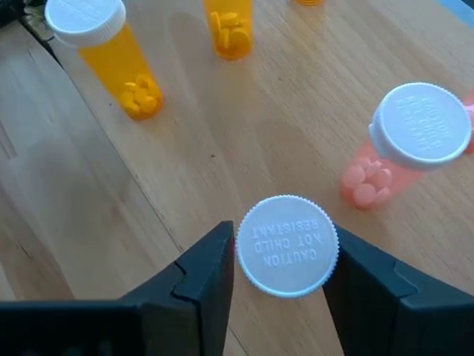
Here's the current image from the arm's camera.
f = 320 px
Q: Quick one: tapping the white cap seen at (x=287, y=242) to move it nearer the white-capped light pink medicine bottle seen at (x=419, y=129). right or left side, as seen in the image?
[A] right
[B] left
A: B
Q: Going straight to the white-capped light pink medicine bottle seen at (x=419, y=129) from the white cap seen at (x=287, y=242), does the wrist move toward the image's left or right side?
[A] right
[B] left
A: A
